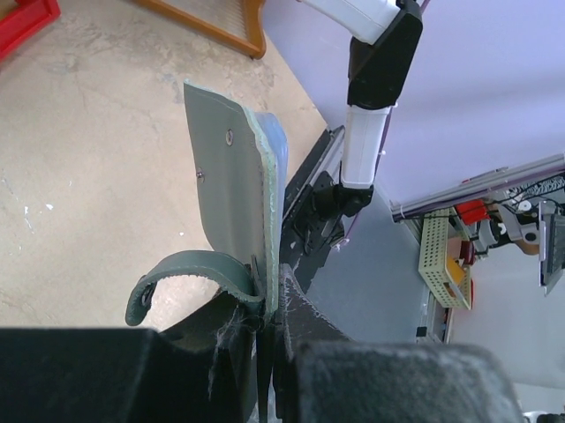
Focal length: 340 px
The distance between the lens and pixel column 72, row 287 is 37.8 cm.
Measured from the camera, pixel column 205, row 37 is 64.1 cm away.
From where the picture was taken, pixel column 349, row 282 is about 75.5 cm away.
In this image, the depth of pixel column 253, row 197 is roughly 11.4 cm.
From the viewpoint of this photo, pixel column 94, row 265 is 40.1 cm away.
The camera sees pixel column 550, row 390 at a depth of 222.1 cm.
